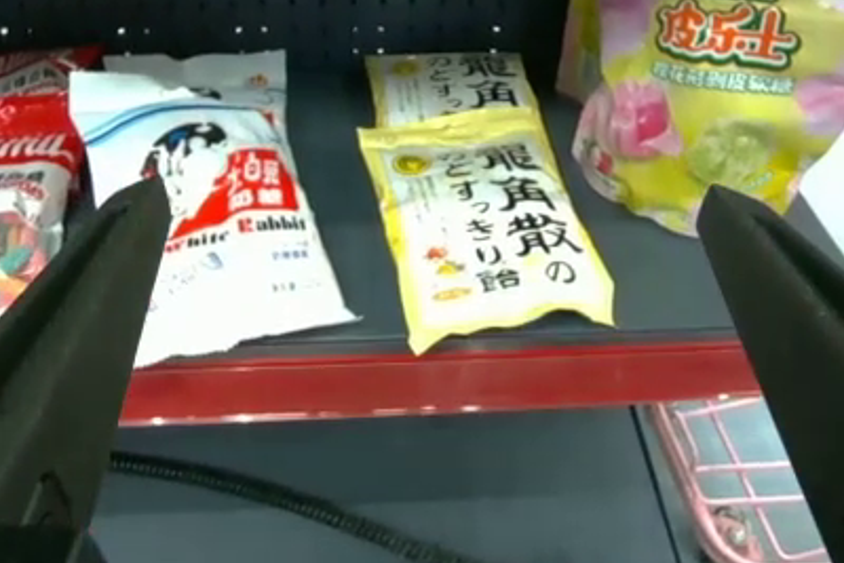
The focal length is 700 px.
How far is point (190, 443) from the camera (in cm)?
69.9
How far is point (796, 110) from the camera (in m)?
0.374
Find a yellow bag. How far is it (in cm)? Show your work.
Pixel: (488, 241)
Edge pixels: (390, 250), (571, 205)
Size in the image = √((571 - 390)² + (250 - 205)²) = 187 px
Real size ≈ 11.2 cm
Distance = focal length · real size / size in the image = 700 · 11.2 / 187 = 41.9 cm
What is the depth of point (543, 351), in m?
0.373
